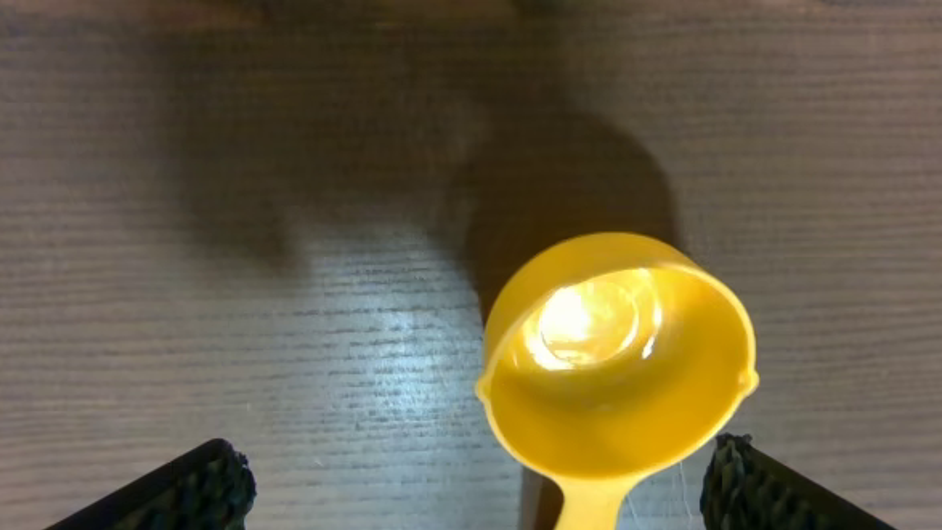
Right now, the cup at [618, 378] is 71 mm from the gripper tips.
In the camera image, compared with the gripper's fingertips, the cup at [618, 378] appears higher.
